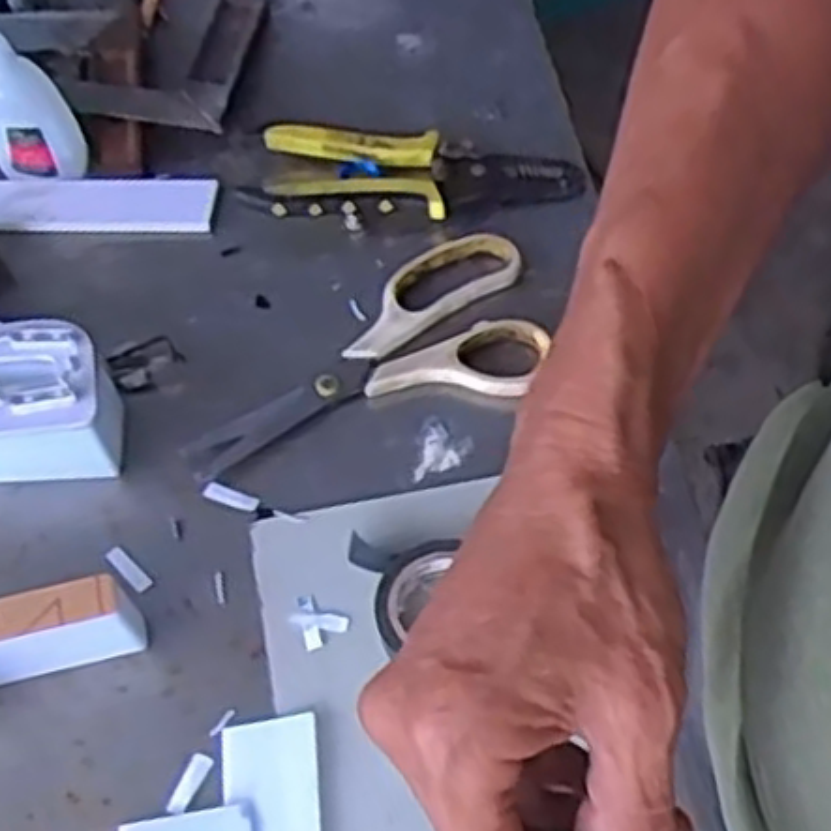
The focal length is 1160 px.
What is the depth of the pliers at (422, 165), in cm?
60.3
